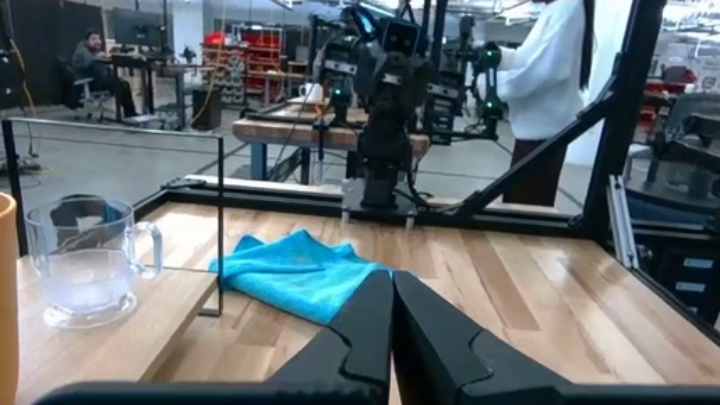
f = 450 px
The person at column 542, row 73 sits 190.2cm from the camera.
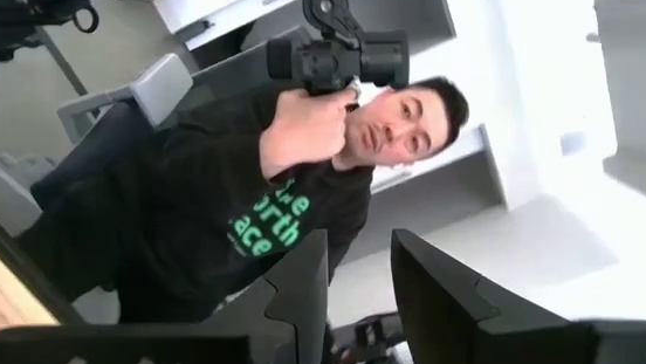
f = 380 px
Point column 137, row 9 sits 211.3cm from the camera.
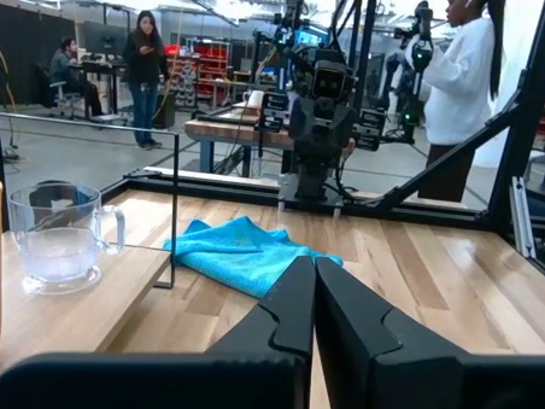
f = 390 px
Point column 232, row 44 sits 459.0cm from the camera.
